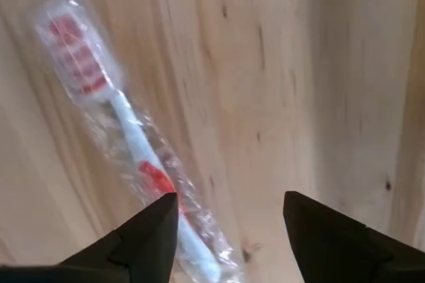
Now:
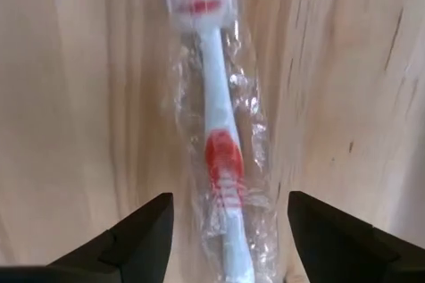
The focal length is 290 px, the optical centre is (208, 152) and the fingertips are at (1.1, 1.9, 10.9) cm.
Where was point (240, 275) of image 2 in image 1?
[198, 258]
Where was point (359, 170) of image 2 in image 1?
[272, 151]
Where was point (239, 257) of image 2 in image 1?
[192, 244]
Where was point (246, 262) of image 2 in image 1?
[201, 247]
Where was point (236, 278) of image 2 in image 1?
[194, 260]
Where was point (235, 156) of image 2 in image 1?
[163, 179]
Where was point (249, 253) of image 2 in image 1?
[201, 239]
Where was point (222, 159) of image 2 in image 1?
[155, 182]
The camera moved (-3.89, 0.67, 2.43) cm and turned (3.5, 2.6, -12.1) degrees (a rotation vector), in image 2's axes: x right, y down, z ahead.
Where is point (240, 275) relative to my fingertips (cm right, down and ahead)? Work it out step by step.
Same point in image 1: (198, 258)
Lens distortion: small
With the camera's turn undone = (198, 258) rotated by (-3.5, -2.6, 12.1) degrees = (160, 273)
Disparity in x = 160 - 240 = -80 px
Pixels from centre = 160 - 208 = -48 px
Depth = (focal length × move right - pixels from centre × move ahead) / disparity = (290 × (-3.89) - (-48) × 2.43) / (-80) = (-1128.1 - (-116.64)) / (-80) = -1011.46 / (-80) = 12.6 cm
Right of the camera = (x - centre x) × depth / focal length = (240 - 208) × 12.6 / 290 = 1.4 cm
Down from the camera = (y - centre y) × depth / focal length = (275 - 152) × 12.6 / 290 = 5.3 cm
From the fingertips = (right, down, depth) - fingertips = (1.4, 5.3, 12.6) - (1.1, 1.9, 10.9) = (0.3, 3.4, 1.7) cm
Would the fingertips close on that exact spot? no
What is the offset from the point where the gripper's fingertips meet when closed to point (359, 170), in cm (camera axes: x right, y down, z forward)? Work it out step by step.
Same point in image 1: (272, 151)
Lens distortion: small
With the camera's turn undone = (272, 151) rotated by (-3.5, -2.6, 12.1) degrees = (256, 181)
Disparity in x = 256 - 359 = -103 px
Pixels from centre = 256 - 208 = 48 px
Depth = (focal length × move right - pixels from centre × move ahead) / disparity = (290 × (-3.89) - 48 × 2.43) / (-103) = (-1128.1 - 116.64) / (-103) = -1244.74 / (-103) = 12.1 cm
Right of the camera = (x - centre x) × depth / focal length = (359 - 208) × 12.1 / 290 = 6.3 cm
Down from the camera = (y - centre y) × depth / focal length = (170 - 152) × 12.1 / 290 = 0.8 cm
From the fingertips = (right, down, depth) - fingertips = (6.3, 0.8, 12.1) - (1.1, 1.9, 10.9) = (5.2, -1.1, 1.2) cm
Would the fingertips close on that exact spot? no
